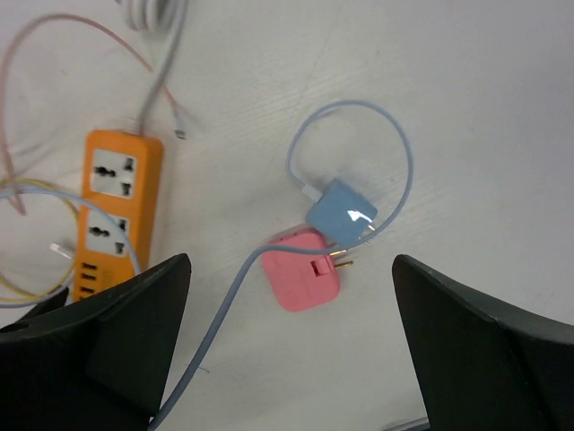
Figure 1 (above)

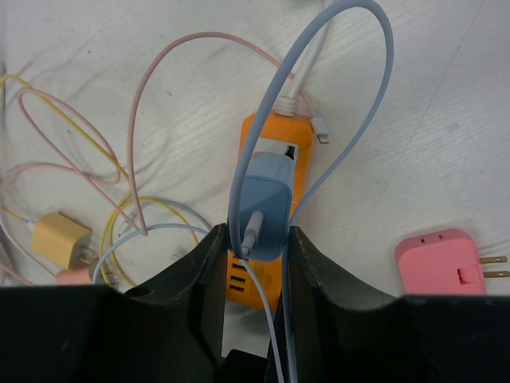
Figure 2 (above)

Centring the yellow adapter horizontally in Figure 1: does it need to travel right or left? right
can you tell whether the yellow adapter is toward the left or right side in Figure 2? left
